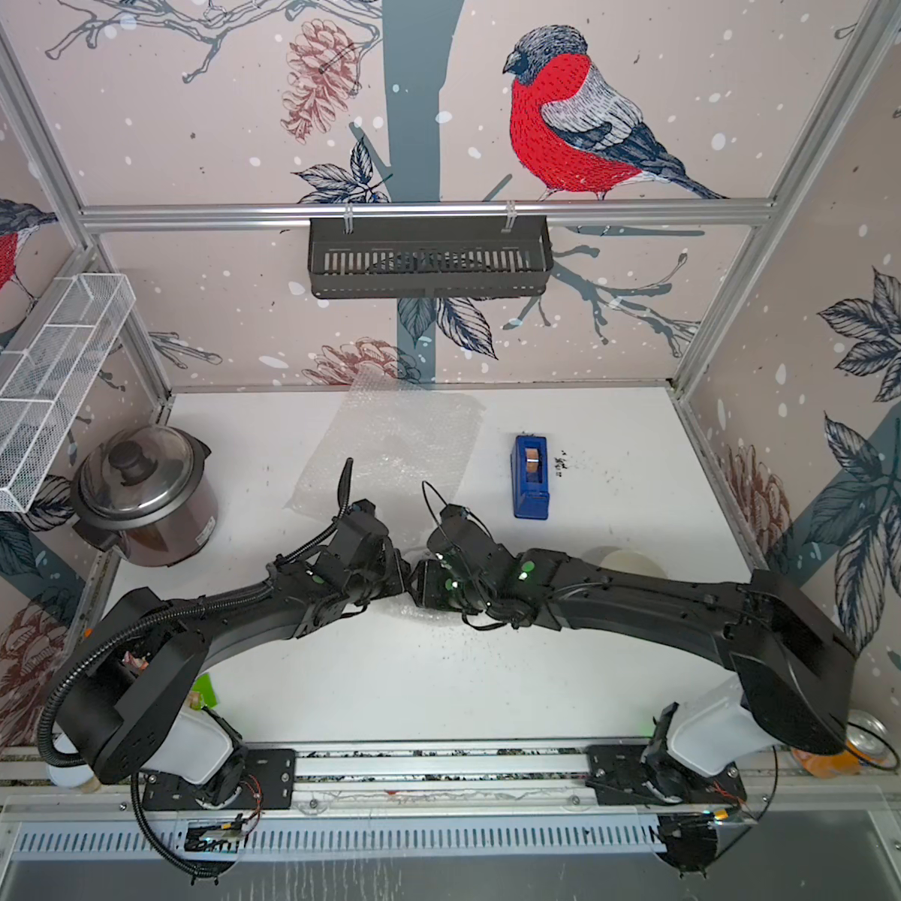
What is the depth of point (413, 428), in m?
1.156
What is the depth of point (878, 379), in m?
0.731
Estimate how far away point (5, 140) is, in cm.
80.9
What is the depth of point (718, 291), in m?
1.085
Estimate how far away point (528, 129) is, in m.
0.878
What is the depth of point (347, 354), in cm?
122.7
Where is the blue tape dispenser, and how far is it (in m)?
(528, 456), 1.025 m
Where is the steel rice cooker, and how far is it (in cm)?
(147, 489), 85.8 cm
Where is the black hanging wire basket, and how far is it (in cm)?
(367, 261), 108.6 cm
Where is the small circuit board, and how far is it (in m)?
(221, 837), 0.718 m
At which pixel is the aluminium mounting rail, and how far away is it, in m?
(369, 780), 0.761 m
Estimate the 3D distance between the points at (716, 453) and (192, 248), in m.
1.134
